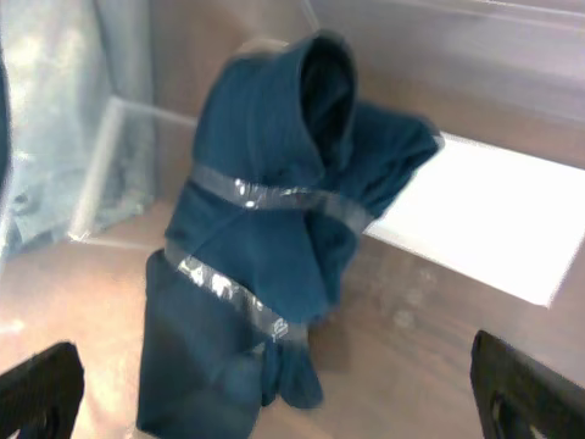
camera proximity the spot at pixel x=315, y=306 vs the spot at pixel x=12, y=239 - the spot at pixel x=315, y=306
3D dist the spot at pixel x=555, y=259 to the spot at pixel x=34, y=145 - 38 cm
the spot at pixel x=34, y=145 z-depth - 32 cm
